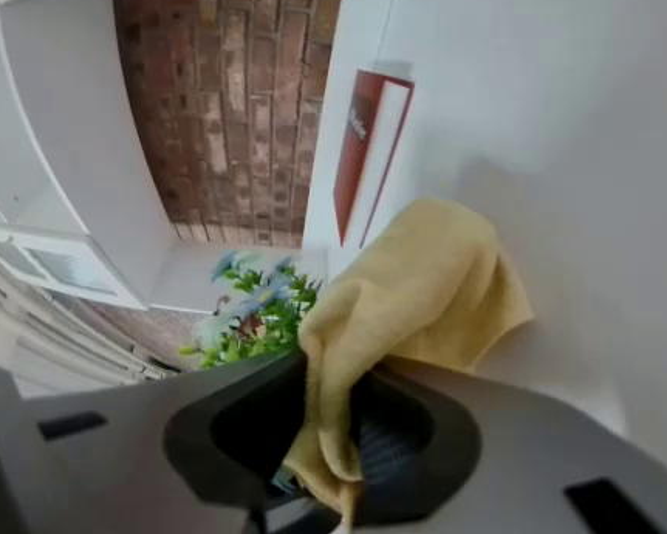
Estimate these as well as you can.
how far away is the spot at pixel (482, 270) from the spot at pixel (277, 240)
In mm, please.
Around 775 mm

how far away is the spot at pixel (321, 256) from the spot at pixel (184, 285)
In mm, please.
Around 423 mm

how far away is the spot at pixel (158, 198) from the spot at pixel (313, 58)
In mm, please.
Around 550 mm

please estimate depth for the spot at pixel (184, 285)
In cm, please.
Around 61.2 cm

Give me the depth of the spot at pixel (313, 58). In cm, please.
Around 36.4 cm

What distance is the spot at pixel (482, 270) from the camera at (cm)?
Around 11.9 cm

